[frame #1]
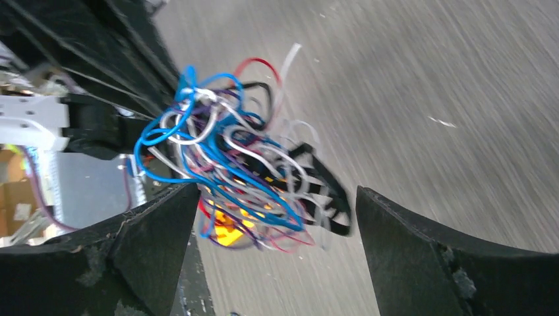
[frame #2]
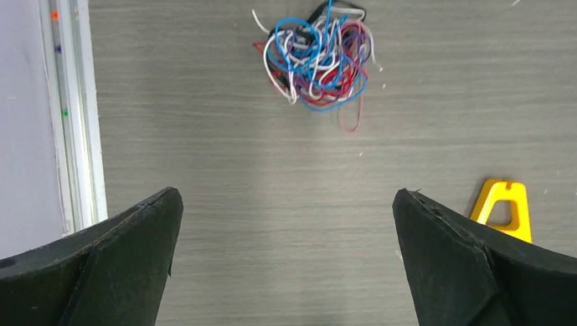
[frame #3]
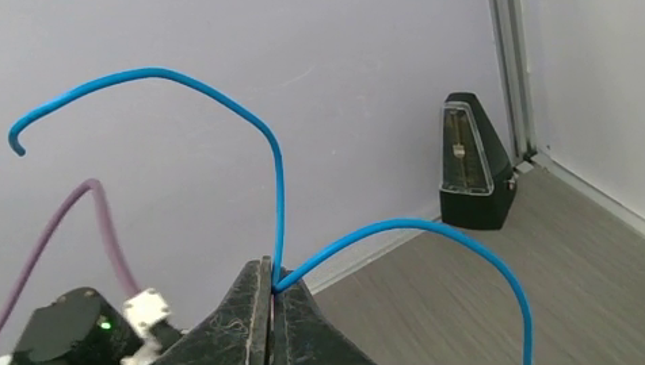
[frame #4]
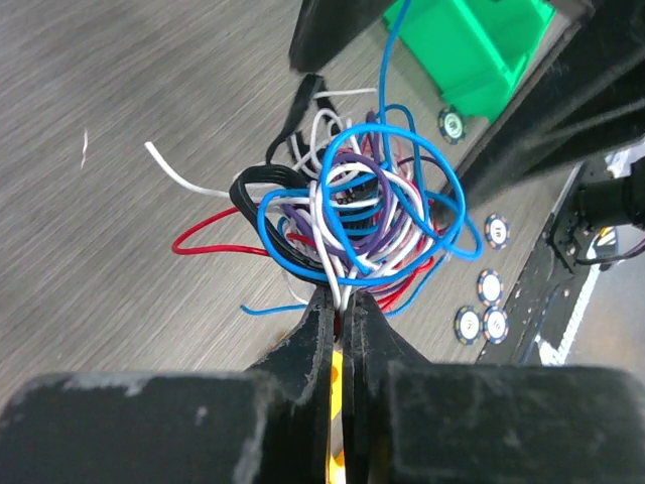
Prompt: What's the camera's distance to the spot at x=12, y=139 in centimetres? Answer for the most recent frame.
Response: 26.7 cm

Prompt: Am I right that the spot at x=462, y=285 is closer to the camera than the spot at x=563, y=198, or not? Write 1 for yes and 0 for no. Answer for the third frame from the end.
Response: 1

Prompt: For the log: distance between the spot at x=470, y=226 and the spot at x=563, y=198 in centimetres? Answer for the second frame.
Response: 37.7 cm

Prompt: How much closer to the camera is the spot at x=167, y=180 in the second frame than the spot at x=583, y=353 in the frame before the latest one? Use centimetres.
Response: 31.1 cm

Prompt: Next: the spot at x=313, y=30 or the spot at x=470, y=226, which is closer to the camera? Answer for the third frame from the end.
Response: The spot at x=470, y=226

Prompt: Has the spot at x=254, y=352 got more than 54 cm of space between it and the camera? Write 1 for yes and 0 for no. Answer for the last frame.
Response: 0

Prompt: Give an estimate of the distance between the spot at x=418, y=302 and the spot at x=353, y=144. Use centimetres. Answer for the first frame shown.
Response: 24.6 cm

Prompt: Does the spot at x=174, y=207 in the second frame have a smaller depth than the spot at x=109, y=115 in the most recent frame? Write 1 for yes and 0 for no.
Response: 1

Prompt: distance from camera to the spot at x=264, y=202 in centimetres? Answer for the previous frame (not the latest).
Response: 87.3 cm

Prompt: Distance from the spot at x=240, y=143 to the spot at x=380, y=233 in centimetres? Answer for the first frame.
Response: 7.9 cm

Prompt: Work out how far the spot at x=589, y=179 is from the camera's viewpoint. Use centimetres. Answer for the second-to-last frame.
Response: 90.2 cm

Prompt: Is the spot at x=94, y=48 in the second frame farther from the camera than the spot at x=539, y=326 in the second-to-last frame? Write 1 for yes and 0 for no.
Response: 0

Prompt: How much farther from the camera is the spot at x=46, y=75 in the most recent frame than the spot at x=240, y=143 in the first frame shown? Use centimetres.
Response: 13.3 cm

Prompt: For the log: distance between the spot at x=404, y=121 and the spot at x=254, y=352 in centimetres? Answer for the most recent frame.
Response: 26.2 cm

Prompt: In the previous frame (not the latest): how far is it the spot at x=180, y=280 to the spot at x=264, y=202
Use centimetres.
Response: 17.9 cm

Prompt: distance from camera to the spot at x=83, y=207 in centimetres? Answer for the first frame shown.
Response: 66.7 cm

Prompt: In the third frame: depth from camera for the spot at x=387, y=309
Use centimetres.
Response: 83.4 cm

